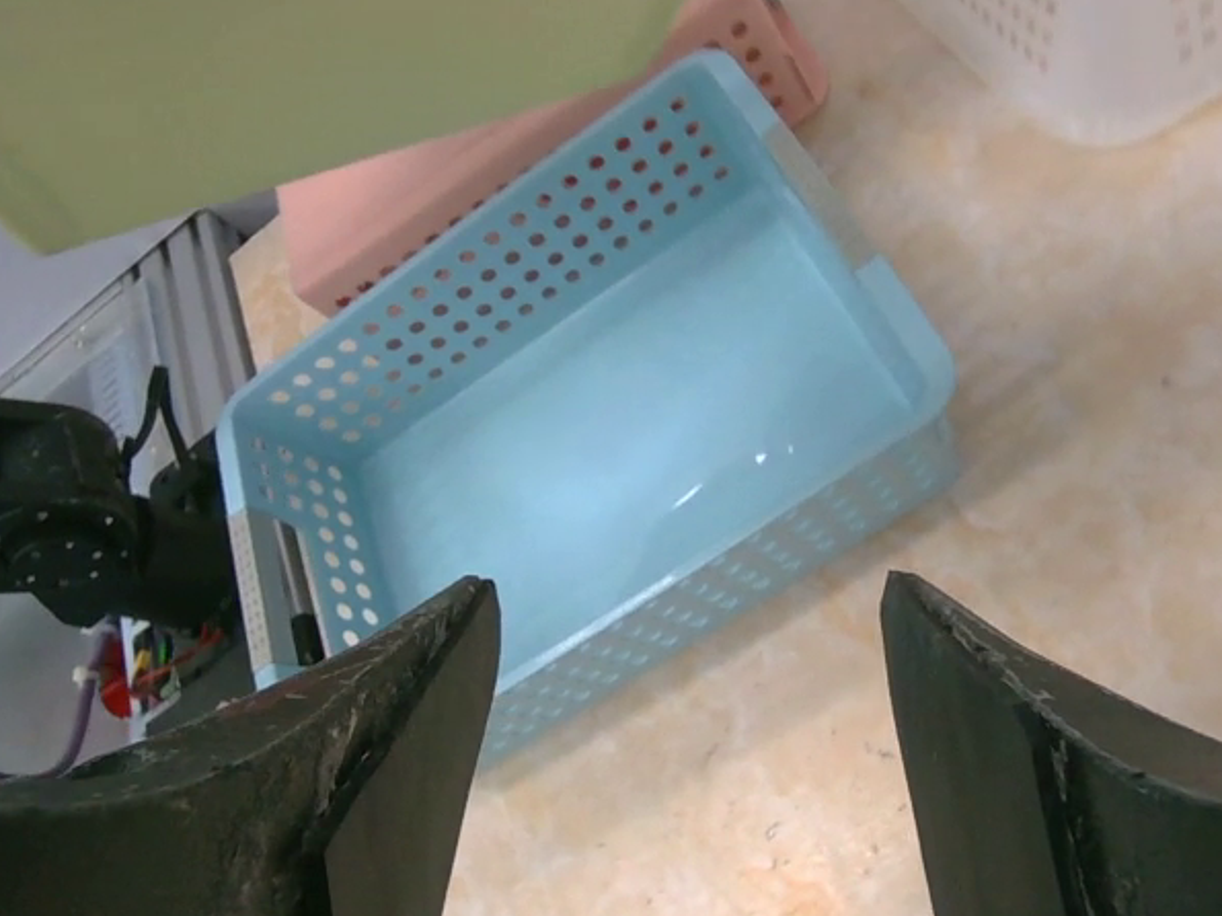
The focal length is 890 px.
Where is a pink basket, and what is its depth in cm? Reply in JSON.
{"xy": [370, 210], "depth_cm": 43.6}
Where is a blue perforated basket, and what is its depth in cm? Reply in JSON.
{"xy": [606, 415], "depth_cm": 43.9}
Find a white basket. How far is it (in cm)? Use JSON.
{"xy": [1114, 50], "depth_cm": 35.5}
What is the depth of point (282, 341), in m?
0.565
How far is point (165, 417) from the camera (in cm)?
53.5
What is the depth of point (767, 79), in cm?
43.1
